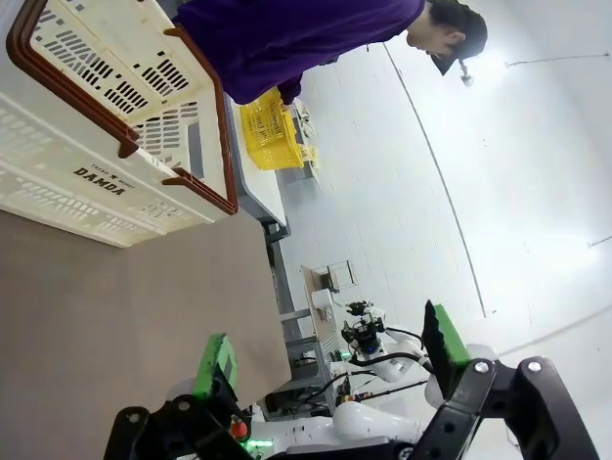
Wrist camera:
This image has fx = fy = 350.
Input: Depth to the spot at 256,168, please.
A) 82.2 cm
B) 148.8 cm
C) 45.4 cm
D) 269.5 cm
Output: B
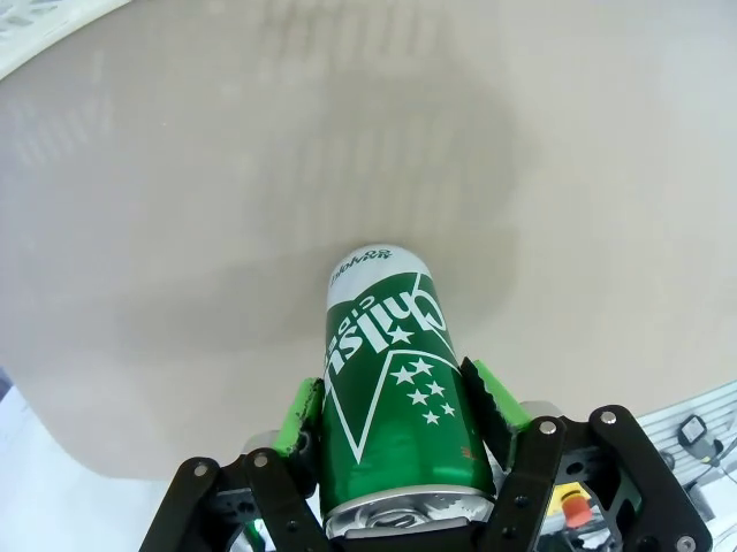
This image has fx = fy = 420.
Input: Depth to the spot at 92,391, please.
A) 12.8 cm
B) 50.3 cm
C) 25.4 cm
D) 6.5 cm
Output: C
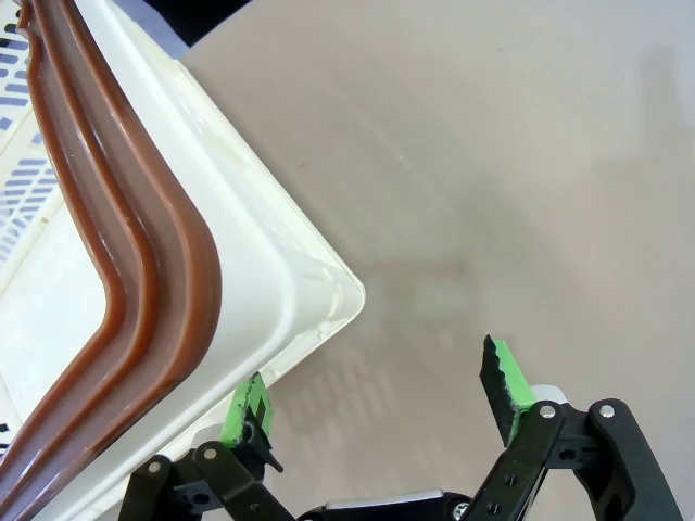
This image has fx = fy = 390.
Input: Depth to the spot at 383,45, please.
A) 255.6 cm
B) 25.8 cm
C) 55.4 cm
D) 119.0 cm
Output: B
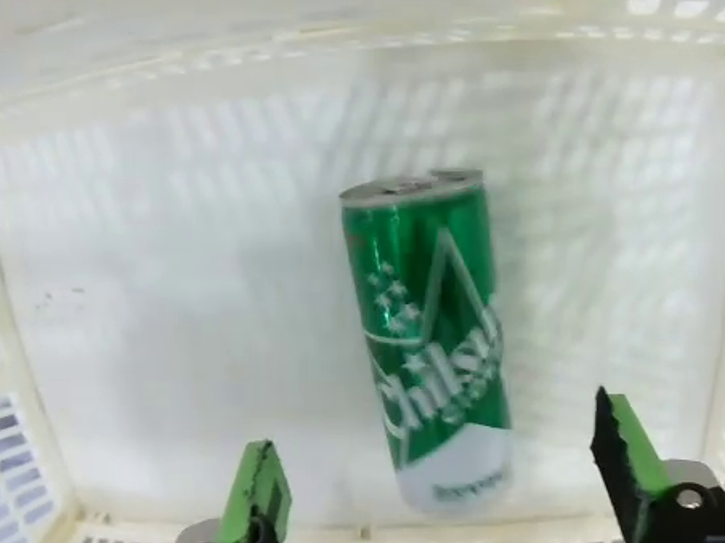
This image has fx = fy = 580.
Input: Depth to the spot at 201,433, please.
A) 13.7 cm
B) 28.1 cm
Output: B
